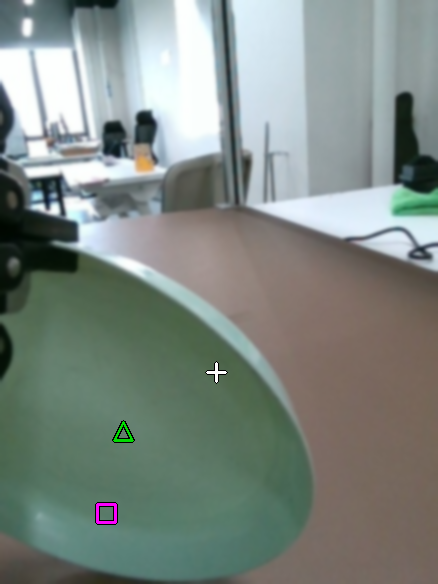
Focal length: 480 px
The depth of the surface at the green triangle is 19.2cm.
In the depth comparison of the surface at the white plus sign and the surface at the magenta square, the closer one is the surface at the white plus sign.
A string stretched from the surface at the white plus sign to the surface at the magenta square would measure 9.4cm.
